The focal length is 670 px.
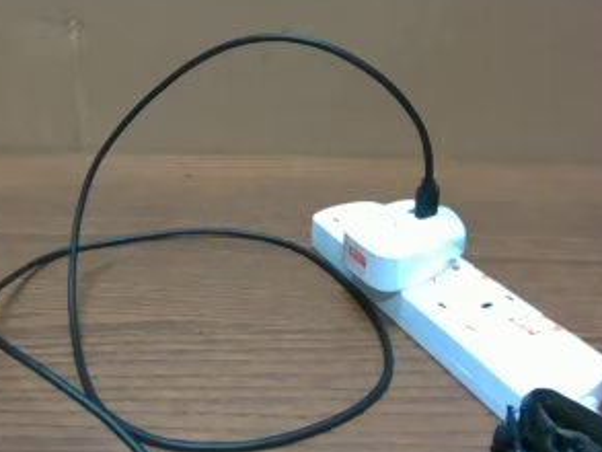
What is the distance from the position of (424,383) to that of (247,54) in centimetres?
33.1

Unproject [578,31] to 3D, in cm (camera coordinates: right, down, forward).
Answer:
(22.7, -16.2, 58.3)

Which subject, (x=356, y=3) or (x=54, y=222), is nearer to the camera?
(x=54, y=222)

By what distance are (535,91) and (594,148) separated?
0.08 m

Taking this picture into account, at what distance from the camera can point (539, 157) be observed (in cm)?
63.6

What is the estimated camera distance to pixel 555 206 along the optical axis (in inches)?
22.01

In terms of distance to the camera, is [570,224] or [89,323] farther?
[570,224]

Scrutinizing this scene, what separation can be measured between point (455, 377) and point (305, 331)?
8.5cm

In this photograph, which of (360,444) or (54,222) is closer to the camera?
(360,444)

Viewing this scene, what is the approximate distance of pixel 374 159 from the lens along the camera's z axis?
62.3 cm

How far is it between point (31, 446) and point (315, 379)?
0.15 metres

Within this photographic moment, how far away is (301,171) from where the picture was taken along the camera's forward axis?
1.953 ft

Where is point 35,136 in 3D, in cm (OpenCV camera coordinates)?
(-25.5, -8.6, 61.0)

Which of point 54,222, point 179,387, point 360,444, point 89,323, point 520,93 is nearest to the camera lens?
point 360,444

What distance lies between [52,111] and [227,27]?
18.5 cm

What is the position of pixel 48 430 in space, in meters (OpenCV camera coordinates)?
(-0.126, 0.102, 0.325)

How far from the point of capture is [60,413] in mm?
334

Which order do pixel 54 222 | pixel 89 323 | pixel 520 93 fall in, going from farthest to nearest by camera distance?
pixel 520 93 > pixel 54 222 > pixel 89 323

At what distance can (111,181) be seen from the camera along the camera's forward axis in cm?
56.4

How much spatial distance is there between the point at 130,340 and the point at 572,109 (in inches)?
17.21

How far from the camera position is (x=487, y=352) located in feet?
1.20

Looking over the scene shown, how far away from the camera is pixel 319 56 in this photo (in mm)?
585

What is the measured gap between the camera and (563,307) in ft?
1.44
